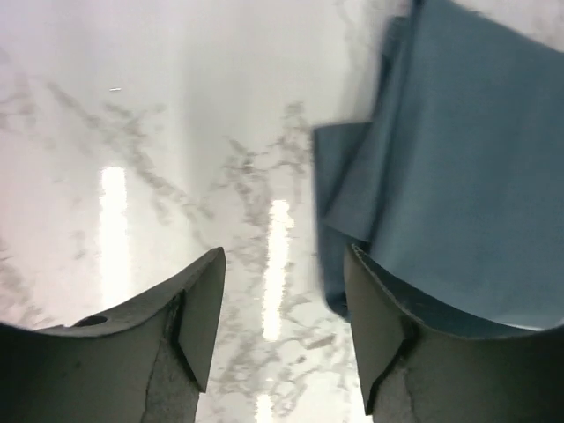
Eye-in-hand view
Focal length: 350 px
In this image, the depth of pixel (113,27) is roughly 191 mm.
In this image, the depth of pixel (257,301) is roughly 255 mm.
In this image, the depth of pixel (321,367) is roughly 286 mm.
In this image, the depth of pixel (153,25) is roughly 196 mm.
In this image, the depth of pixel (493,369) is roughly 46 mm.
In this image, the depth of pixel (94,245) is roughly 214 mm.
